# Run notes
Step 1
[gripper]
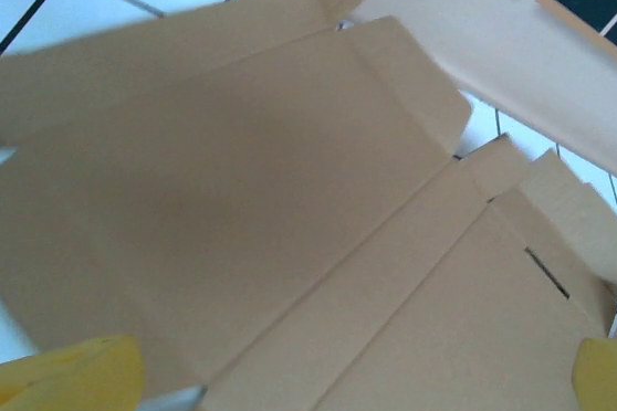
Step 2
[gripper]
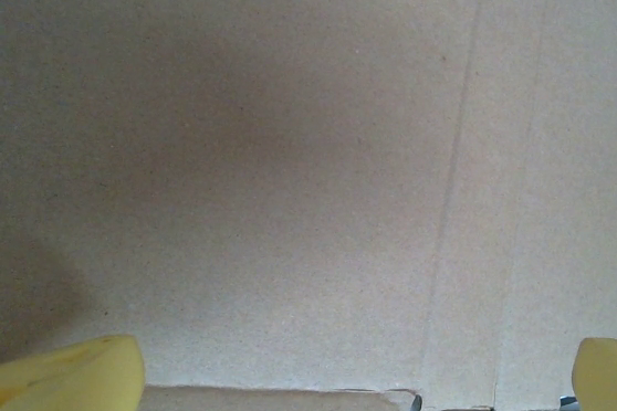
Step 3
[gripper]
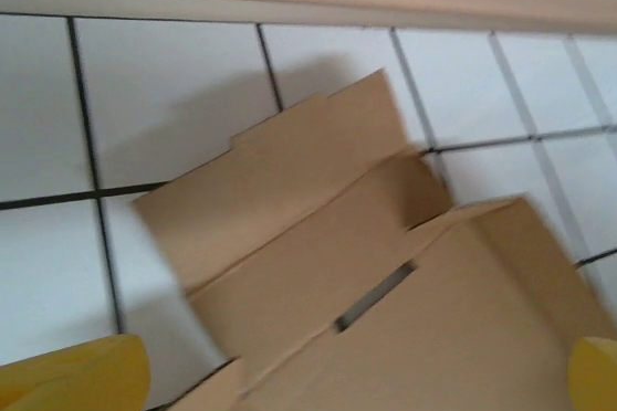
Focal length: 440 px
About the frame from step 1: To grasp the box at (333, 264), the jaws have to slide left.
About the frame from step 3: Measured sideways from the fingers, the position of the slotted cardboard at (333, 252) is 1.2 centimeters left.
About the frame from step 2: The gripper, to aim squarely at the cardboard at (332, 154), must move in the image up.
